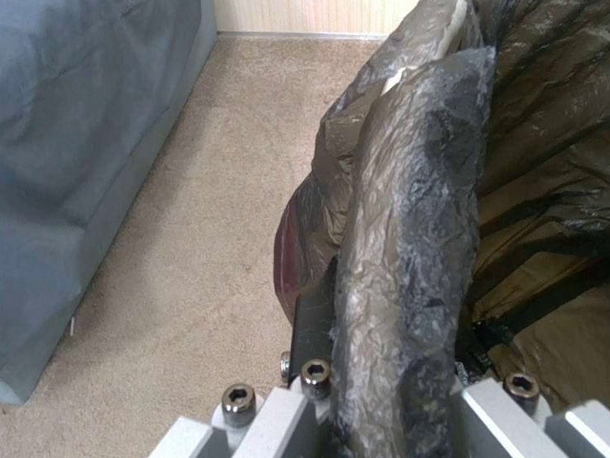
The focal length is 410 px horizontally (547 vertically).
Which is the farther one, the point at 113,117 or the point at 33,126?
the point at 113,117

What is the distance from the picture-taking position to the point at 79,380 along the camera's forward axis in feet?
1.907

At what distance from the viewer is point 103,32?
586mm

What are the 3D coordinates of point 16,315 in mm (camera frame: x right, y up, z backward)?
(-313, -70, -447)

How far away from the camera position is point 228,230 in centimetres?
71.2

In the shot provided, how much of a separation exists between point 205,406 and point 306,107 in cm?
52.7

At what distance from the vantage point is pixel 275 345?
0.583 m

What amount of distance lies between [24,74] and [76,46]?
86 mm

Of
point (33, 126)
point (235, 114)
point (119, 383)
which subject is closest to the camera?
point (33, 126)

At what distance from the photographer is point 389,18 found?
3.231 feet

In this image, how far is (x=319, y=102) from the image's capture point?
0.893 m

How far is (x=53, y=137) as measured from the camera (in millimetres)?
505

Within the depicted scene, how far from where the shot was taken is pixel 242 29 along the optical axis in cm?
108.1

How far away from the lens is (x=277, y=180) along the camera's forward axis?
2.517 feet

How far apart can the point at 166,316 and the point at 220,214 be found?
6.84 inches

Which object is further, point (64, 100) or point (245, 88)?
point (245, 88)

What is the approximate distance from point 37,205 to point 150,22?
1.059 ft

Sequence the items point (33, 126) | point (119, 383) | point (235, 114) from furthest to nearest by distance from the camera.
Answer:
point (235, 114)
point (119, 383)
point (33, 126)

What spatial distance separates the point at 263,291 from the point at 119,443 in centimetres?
24.8

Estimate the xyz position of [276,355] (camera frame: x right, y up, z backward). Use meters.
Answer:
(-0.040, -0.135, -0.573)

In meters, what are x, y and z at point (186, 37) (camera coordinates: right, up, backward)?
(-0.236, 0.289, -0.830)

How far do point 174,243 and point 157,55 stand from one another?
0.245m

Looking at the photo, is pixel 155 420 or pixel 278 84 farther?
pixel 278 84
